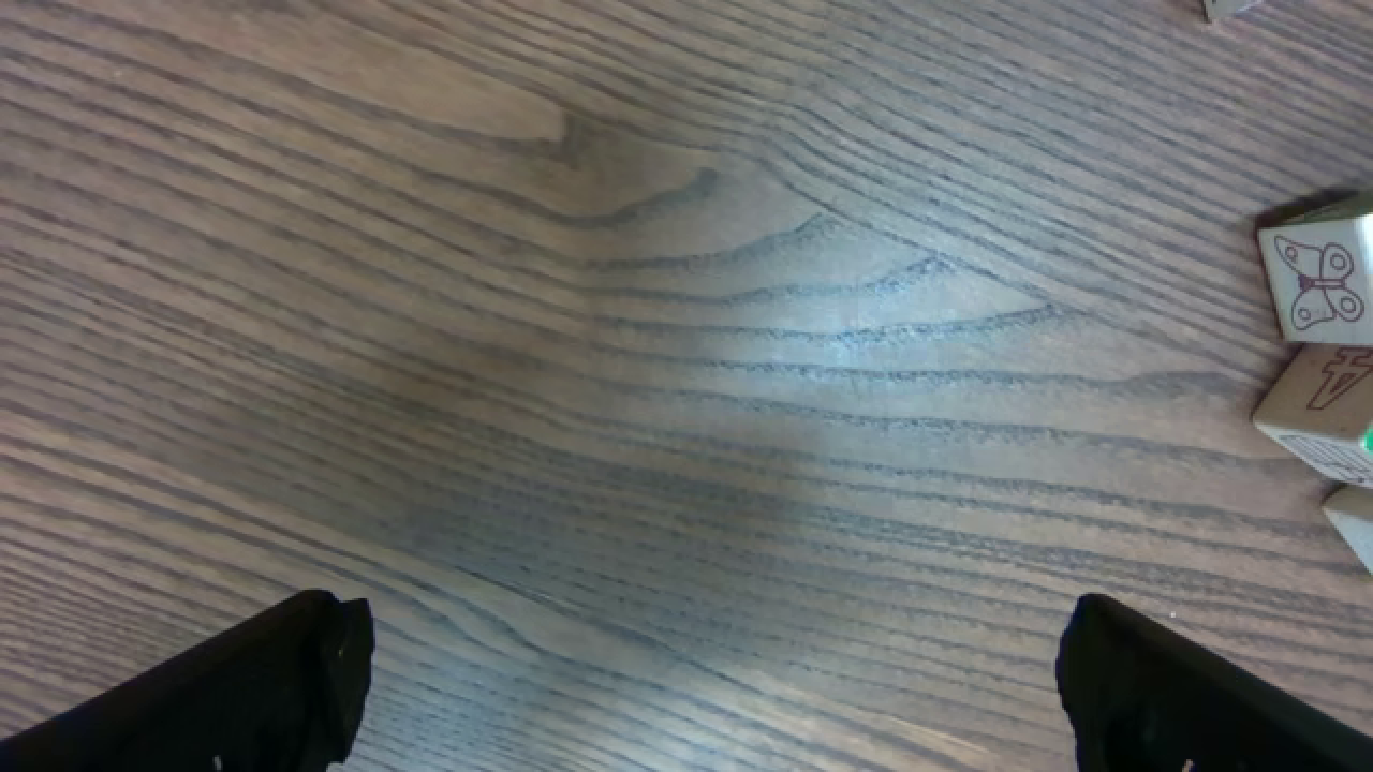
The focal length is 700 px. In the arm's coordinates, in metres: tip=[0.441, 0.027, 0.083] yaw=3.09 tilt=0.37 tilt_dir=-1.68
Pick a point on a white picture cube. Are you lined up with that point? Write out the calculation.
White picture cube: pixel (1314, 414)
Spot straight below the gripper: (677, 486)
Gap right in the image ~ 0.153 m
Gap up in the image ~ 0.023 m
Image right, in the arm's axes = (cos(yaw), sin(yaw)) = (cos(3.09), sin(3.09)) = (-0.999, 0.052)
Image up, in the arm's axes = (-sin(yaw), cos(yaw)) = (-0.052, -0.999)
Move = gap right * image right + gap up * image up = 0.153 * (-0.999, 0.052) + 0.023 * (-0.052, -0.999) = (-0.154, -0.015) m
Goal = tip + move = (0.441, 0.027) + (-0.154, -0.015) = (0.287, 0.012) m
Length of the move = sqrt((-0.154)**2 + (-0.015)**2) = 0.155 m
Lined up (within 0.02 m)? 0.155 >= 0.02, so no
